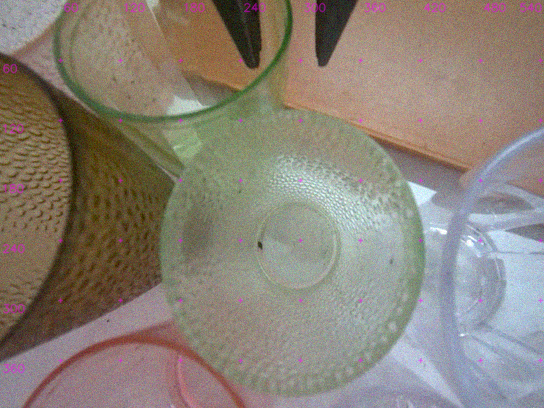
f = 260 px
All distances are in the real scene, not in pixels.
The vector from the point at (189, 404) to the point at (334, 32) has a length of 174 millimeters.
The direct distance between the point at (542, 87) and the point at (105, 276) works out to 229 millimeters.
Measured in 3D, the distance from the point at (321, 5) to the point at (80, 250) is 86 millimeters.
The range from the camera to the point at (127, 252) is 85 millimeters.
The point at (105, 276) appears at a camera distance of 78 millimeters.
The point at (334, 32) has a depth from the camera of 75 millimeters.
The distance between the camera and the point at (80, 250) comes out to 67 millimeters.
